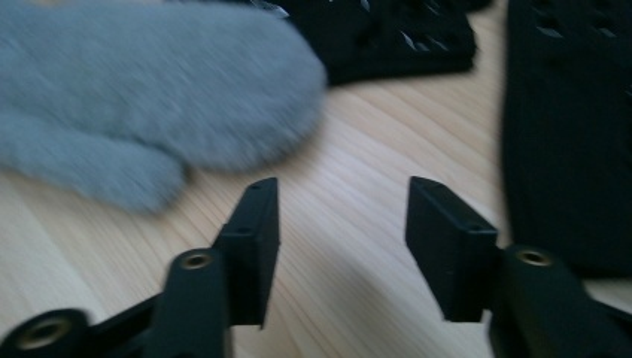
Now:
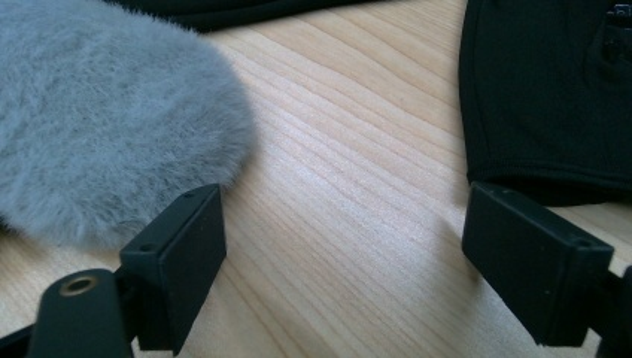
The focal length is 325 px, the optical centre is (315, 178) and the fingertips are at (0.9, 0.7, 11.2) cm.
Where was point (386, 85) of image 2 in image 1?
[435, 162]
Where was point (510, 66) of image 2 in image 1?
[548, 154]
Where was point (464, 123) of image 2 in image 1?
[509, 204]
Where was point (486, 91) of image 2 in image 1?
[528, 178]
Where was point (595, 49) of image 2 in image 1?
[619, 142]
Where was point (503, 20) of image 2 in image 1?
[540, 108]
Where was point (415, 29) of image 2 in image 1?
[458, 107]
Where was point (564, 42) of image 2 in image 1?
[592, 133]
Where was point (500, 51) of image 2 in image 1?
[538, 139]
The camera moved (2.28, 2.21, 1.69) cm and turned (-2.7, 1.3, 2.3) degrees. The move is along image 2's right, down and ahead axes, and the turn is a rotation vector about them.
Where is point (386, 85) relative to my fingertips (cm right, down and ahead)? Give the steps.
Same point in image 1: (435, 162)
Lens distortion: small
With the camera's turn undone = (435, 162) rotated by (2.7, -1.3, -2.3) degrees = (426, 142)
Shift in y = 142 - 85 = 57 px
Pixels from centre = 142 - 178 = -36 px
Depth = (focal length · move down - pixels from centre · move ahead) / shift = (325 · 2.21 - (-36) · 1.69) / 57 = (718.25 - (-60.84)) / 57 = 779.09 / 57 = 13.7 cm
Right of the camera = (x - centre x) · depth / focal length = (386 - 315) · 13.7 / 325 = 3.0 cm
Down from the camera = (y - centre y) · depth / focal length = (85 - 178) · 13.7 / 325 = -3.9 cm
From the fingertips = (right, down, depth) - fingertips = (3.0, -3.9, 13.7) - (0.9, 0.7, 11.2) = (2.1, -4.6, 2.5) cm
Between the fingers? no
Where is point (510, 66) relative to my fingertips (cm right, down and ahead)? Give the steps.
Same point in image 1: (548, 154)
Lens distortion: small
With the camera's turn undone = (548, 154) rotated by (2.7, -1.3, -2.3) degrees = (537, 130)
Shift in y = 130 - 66 = 64 px
Pixels from centre = 130 - 178 = -48 px
Depth = (focal length · move down - pixels from centre · move ahead) / shift = (325 · 2.21 - (-48) · 1.69) / 64 = (718.25 - (-81.12)) / 64 = 799.37 / 64 = 12.5 cm
Right of the camera = (x - centre x) · depth / focal length = (510 - 315) · 12.5 / 325 = 7.5 cm
Down from the camera = (y - centre y) · depth / focal length = (66 - 178) · 12.5 / 325 = -4.3 cm
From the fingertips = (right, down, depth) - fingertips = (7.5, -4.3, 12.5) - (0.9, 0.7, 11.2) = (6.6, -5.0, 1.3) cm
Between the fingers? no
